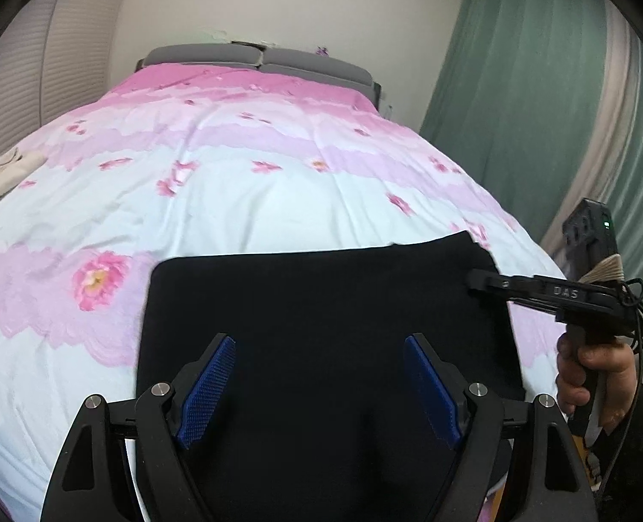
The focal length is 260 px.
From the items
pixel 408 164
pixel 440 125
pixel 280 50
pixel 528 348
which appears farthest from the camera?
pixel 440 125

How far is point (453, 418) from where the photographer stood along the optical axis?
0.06 meters

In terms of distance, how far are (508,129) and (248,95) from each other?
5.166ft

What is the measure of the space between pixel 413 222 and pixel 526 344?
27.2 centimetres

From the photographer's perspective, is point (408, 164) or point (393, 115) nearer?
point (408, 164)

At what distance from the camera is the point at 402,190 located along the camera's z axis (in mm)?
498

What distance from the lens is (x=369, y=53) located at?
66.24 inches

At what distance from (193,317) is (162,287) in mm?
43

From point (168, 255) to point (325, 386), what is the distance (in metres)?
0.20

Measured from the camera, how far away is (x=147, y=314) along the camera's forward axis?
0.583ft

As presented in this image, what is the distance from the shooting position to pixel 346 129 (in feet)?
2.43

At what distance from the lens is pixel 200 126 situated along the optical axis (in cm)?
47.9

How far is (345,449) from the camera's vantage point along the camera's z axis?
0.489 ft

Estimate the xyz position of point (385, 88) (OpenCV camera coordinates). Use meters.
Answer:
(0.566, -1.534, 1.924)

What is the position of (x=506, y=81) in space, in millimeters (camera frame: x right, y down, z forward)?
(1286, -1271, 1159)

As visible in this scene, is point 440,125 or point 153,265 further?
point 440,125

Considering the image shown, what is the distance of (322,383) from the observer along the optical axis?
0.18 m

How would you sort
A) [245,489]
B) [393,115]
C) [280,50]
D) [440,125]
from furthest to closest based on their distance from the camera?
[393,115] > [440,125] > [280,50] > [245,489]

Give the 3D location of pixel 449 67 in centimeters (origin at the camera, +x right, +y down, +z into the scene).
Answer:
(112.4, -171.1, 163.4)

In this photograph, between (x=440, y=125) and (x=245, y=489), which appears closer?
(x=245, y=489)

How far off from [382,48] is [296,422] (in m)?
2.50

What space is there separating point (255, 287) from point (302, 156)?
1.056 ft

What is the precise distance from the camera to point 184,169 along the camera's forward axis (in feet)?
1.13
